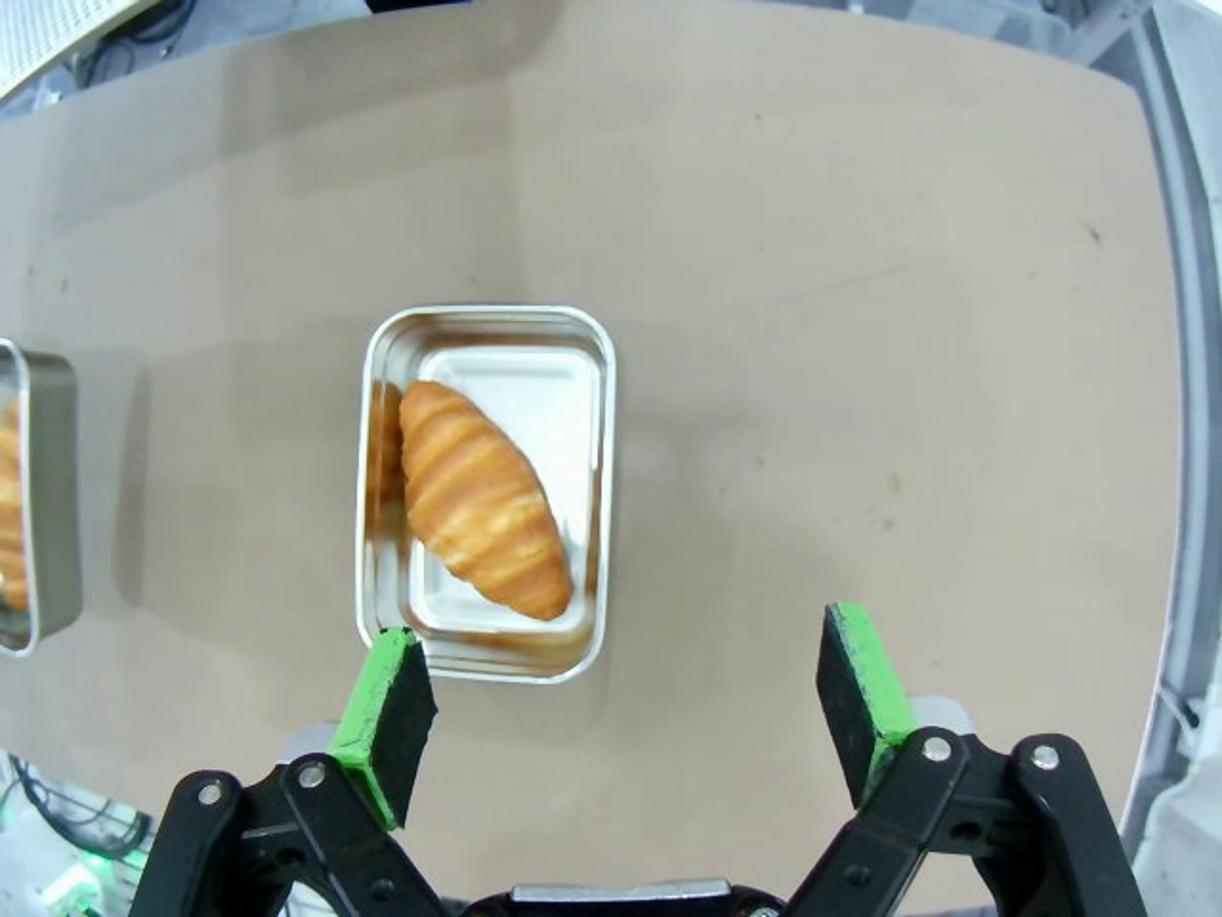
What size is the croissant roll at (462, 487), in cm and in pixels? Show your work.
Actual size ≈ 12.9 cm
Edge pixels: (401, 426), (570, 595)
Size in pixels = √((570 - 401)² + (595 - 426)²) = 239 px
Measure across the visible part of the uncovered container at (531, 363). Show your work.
Actual size ≈ 13.4 cm
Edge pixels: (357, 486), (609, 496)
Size in pixels = √((609 - 357)² + (496 - 486)²) = 252 px
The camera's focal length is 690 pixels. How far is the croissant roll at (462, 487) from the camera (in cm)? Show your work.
Depth = focal length × actual size / size in pixels = 690 × 12.9 / 239 = 37.2 cm
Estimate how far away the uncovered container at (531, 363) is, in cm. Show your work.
Depth = focal length × actual size / size in pixels = 690 × 13.4 / 252 = 36.7 cm
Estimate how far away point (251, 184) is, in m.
0.40
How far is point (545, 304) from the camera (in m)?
0.39
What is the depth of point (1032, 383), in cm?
37.3
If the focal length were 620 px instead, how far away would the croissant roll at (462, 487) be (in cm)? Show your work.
Depth = focal length × actual size / size in pixels = 620 × 12.9 / 239 = 33.5 cm
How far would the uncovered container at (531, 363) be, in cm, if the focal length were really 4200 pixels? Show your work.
Depth = focal length × actual size / size in pixels = 4200 × 13.4 / 252 = 223.3 cm
